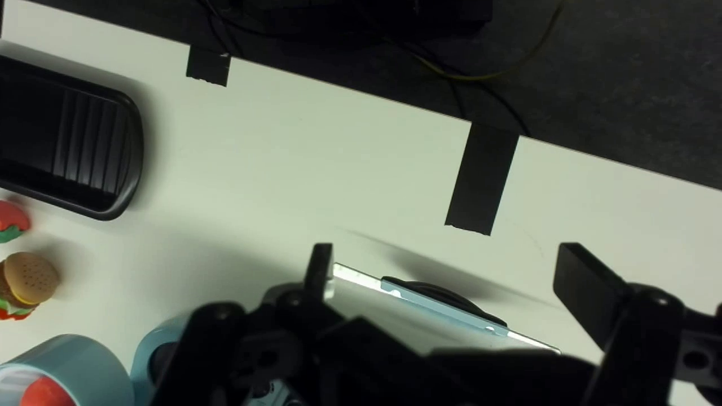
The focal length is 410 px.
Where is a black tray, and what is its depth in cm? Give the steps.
Location: (84, 137)
Opposite edges: (45, 202), (82, 80)
Size in pixels = √((82 - 45)² + (202 - 80)²) = 127 px
Physical size ≈ 15.3 cm
Distance from the camera = focal length × physical size / size in pixels = 410 × 15.3 / 127 = 49.4 cm
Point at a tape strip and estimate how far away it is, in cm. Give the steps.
Location: (483, 178)
Opposite edges: (468, 230), (496, 127)
Size in pixels = √((496 - 468)² + (230 - 127)²) = 107 px
Physical size ≈ 11.2 cm
Distance from the camera = focal length × physical size / size in pixels = 410 × 11.2 / 107 = 42.9 cm
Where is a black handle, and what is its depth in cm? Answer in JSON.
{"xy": [446, 293], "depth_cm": 46.0}
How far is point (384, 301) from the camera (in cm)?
48.3
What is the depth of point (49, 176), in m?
0.511
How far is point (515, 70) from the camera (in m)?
1.147
